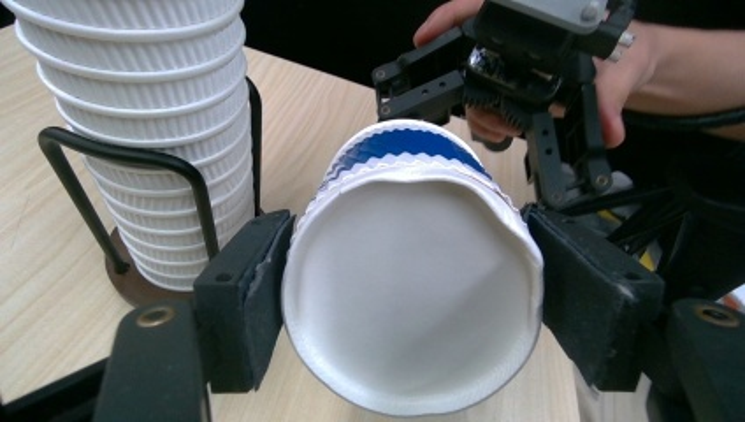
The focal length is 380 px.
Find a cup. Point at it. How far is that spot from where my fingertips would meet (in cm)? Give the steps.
Where the fingertips would meet: pixel (405, 236), depth ≈ 11.4 cm
Cup: pixel (412, 285), depth ≈ 8.1 cm
Ahead = object depth - fingertip depth = 8.1 - 11.4 = -3.3 cm
Right of the fingertips ≈ -0.1 cm
Down from the fingertips ≈ 0.8 cm
Distance = √(ahead² + right² + down²) = √((-3.3)² + (-0.1)² + 0.8²) = 3.4 cm
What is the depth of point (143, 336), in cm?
5.9
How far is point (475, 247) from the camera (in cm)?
7.9
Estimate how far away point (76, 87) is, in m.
0.14
